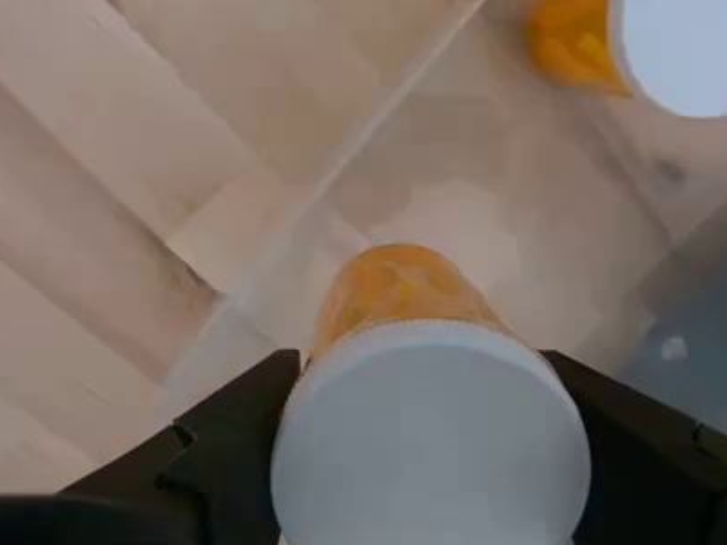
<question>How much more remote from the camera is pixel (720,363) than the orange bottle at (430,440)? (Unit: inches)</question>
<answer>6.5</answer>
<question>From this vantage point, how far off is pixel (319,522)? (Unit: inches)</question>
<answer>3.1</answer>
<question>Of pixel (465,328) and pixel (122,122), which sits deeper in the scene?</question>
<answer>pixel (122,122)</answer>
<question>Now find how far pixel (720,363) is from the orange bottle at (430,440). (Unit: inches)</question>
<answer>8.5</answer>
